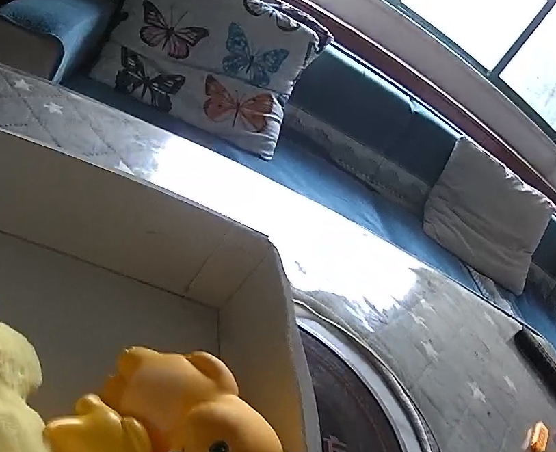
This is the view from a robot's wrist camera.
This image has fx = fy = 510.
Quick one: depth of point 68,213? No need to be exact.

0.28 m

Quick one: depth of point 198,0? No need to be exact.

1.42 m

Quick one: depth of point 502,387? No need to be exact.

0.52 m

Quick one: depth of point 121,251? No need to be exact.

0.30 m

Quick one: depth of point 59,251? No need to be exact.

0.29 m

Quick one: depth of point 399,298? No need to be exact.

0.53 m

